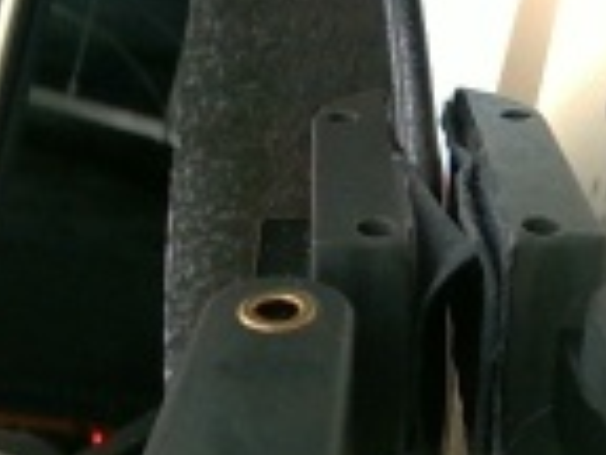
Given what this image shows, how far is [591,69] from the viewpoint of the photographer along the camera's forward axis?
25.0cm

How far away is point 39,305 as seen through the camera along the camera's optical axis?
184.5cm

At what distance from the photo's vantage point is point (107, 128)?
1.82 meters

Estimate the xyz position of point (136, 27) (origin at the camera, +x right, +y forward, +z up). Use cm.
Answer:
(-32.6, 182.4, 39.6)

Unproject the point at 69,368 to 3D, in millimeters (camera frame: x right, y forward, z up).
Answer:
(-467, 1880, -283)

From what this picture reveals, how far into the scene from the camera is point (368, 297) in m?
0.09

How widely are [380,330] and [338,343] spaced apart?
1.3 centimetres

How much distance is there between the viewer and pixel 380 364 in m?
0.09

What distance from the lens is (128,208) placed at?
1873 millimetres

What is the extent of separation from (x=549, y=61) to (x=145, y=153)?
165.0 cm

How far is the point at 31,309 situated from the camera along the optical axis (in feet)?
6.04

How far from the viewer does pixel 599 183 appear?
0.24m
